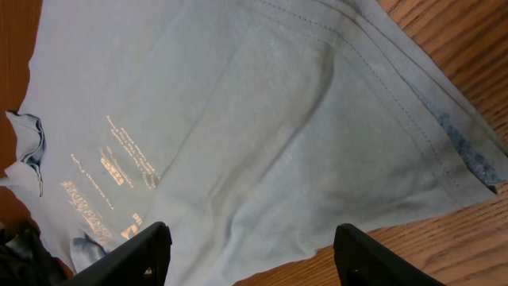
To aim the arm at the cloth @ (258, 122), jog it 0.4 centimeters to the right and 0.4 centimeters up.
The approach depth from the fingertips to the cloth @ (258, 122) is about 11.1 centimeters.
